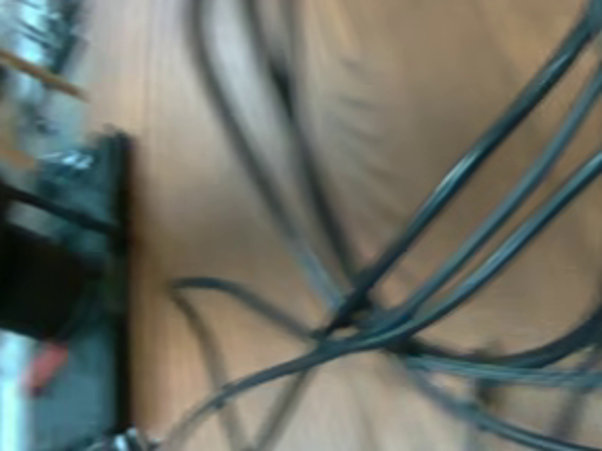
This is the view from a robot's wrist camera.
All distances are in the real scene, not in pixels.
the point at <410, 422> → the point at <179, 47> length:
16 in
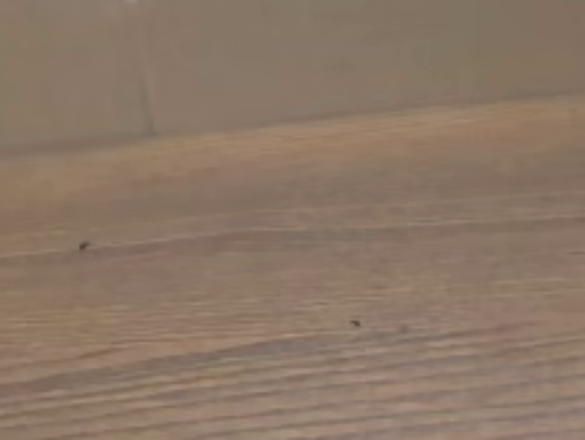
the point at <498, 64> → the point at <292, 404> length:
13 in
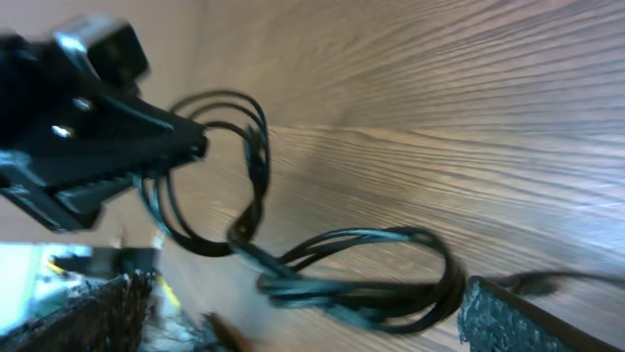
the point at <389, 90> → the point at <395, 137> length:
2 in
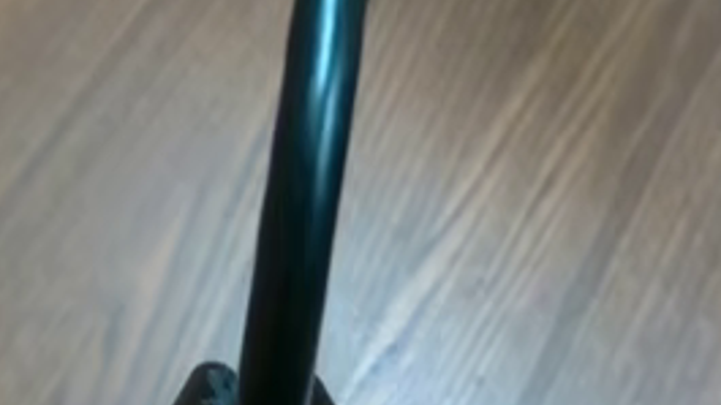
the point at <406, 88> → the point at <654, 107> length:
5 in
